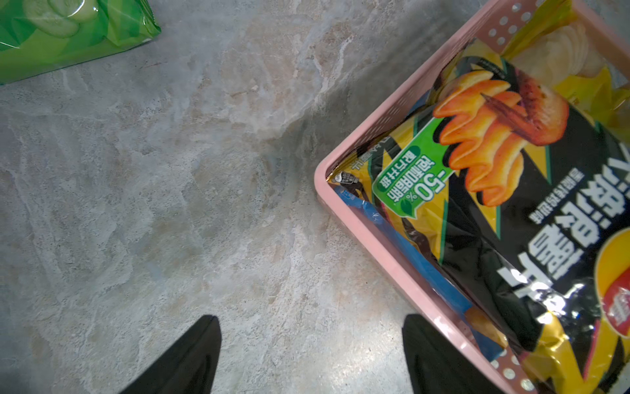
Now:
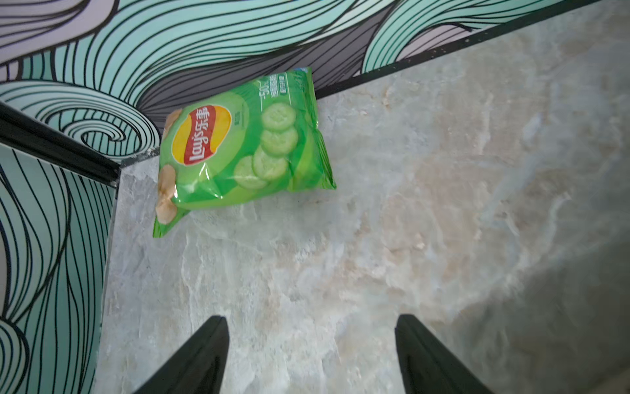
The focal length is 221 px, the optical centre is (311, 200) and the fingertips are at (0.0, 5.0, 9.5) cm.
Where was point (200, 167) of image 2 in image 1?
out of view
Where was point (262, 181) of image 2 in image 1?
[69, 21]
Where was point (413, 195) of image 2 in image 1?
[246, 49]
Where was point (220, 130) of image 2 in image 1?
out of view
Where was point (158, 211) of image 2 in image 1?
out of view
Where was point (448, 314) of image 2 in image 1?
[278, 132]
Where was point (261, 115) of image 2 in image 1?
out of view
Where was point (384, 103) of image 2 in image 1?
out of view
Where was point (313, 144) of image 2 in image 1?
out of view
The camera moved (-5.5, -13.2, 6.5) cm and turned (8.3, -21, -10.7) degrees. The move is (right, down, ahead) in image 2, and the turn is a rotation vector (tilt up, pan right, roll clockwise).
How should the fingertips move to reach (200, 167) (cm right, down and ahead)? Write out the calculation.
Match in image 1: out of view, so can't triangulate
Estimated depth ~ 22.5 cm
Right of the camera ~ -11.2 cm
Down from the camera ~ -3.2 cm
Offset = (right, down, depth) - fingertips = (-11.2, -3.2, 22.5) - (0.0, 5.0, 9.5) = (-11.2, -8.2, 13.0) cm
Between the fingers? no
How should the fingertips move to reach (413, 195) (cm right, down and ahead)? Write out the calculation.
Match in image 1: (246, 49)
Lens distortion: small, but non-square pixels can throw off triangulation
Estimated depth ~ 24.1 cm
Right of the camera = (x - centre x) * depth / focal length = (413 - 311) * 24.1 / 221 = 11.1 cm
Down from the camera = (y - centre y) * depth / focal length = (195 - 200) * 24.1 / 221 = -0.5 cm
Offset = (right, down, depth) - fingertips = (11.1, -0.5, 24.1) - (0.0, 5.0, 9.5) = (11.1, -5.5, 14.6) cm
Between the fingers? no
